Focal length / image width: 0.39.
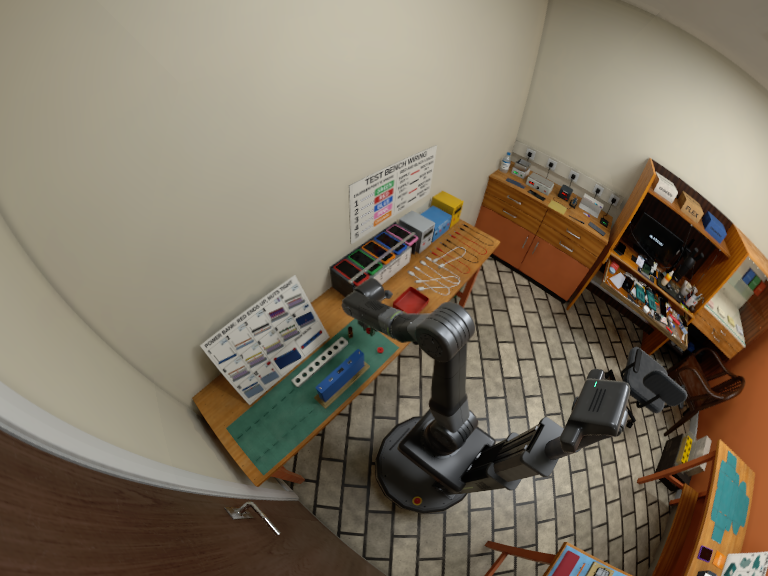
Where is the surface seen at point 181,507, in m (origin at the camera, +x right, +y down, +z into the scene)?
(-0.396, 0.429, 0.383)

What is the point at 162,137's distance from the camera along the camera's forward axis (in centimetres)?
47.6

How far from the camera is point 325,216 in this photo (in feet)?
3.535

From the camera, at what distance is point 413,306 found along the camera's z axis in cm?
131.4

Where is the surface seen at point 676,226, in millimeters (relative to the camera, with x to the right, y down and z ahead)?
(2395, -504, 1600)

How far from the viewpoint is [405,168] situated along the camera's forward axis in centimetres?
129.0

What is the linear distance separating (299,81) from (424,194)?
3.331 feet

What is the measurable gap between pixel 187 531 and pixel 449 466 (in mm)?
875

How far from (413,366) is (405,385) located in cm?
15.3

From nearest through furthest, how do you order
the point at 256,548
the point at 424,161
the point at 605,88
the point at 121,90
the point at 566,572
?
the point at 121,90
the point at 256,548
the point at 566,572
the point at 424,161
the point at 605,88

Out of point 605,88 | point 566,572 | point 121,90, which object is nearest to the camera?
point 121,90

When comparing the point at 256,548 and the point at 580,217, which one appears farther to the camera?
the point at 580,217

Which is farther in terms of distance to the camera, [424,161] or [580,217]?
[580,217]

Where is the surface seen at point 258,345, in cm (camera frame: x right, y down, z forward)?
(-44.2, 20.3, 98.7)

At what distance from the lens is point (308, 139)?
81.1 centimetres

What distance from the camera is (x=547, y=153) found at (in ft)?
7.129

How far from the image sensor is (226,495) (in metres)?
0.632

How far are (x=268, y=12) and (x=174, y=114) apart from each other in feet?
1.070

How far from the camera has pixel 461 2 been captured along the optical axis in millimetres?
839

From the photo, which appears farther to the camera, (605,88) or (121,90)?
(605,88)

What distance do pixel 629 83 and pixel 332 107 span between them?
7.329 ft

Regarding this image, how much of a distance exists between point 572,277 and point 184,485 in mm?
2696

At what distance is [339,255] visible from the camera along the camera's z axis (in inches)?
50.73
